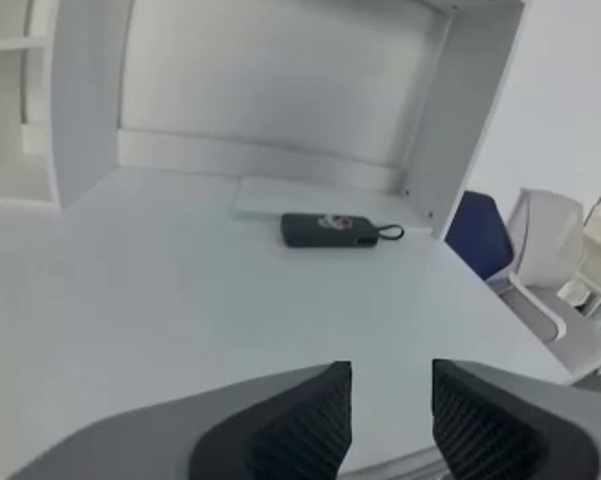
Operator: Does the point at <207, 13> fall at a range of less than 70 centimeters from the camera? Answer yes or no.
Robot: yes
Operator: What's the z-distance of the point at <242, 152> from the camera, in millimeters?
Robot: It's 629 millimeters away.
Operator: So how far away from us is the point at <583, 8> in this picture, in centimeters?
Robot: I'd say 39.5 centimeters.
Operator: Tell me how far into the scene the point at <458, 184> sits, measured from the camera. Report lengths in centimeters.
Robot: Looks like 47.2 centimeters.
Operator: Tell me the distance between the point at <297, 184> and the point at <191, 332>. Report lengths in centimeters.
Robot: It's about 44.0 centimeters.
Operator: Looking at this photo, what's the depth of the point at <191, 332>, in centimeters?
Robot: It's roughly 28.0 centimeters from the lens.
